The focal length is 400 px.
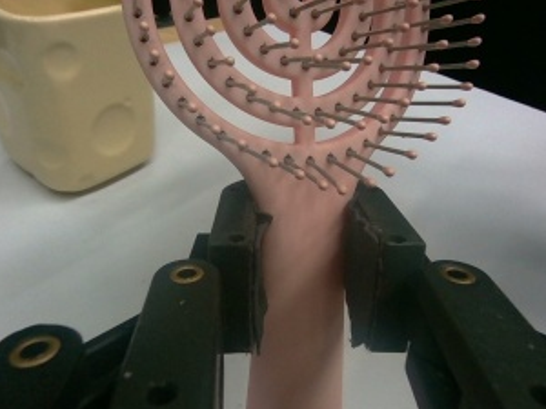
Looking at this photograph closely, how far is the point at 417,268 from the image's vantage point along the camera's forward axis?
0.075 meters

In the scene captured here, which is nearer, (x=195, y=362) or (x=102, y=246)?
(x=195, y=362)

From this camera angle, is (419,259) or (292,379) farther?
(292,379)

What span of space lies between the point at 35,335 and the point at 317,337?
0.198 ft

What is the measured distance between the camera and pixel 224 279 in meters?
0.077

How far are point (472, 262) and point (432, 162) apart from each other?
115 mm

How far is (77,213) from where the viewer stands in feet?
0.783

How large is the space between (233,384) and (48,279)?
0.110 meters

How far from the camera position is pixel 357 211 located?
0.090m

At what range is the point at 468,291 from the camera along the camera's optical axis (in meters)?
0.067

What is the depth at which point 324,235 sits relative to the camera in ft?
0.307

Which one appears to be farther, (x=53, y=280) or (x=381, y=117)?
(x=53, y=280)

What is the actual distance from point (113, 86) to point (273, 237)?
6.91 inches

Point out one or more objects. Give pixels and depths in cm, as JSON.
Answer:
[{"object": "handle", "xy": [299, 282], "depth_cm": 9.4}]

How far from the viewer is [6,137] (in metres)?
0.243

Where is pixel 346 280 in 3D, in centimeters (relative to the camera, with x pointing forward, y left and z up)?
(9.5, -1.7, -1.8)

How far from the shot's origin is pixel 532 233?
28.7cm

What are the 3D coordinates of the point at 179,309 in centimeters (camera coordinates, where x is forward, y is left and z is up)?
(6.3, 1.5, -1.7)
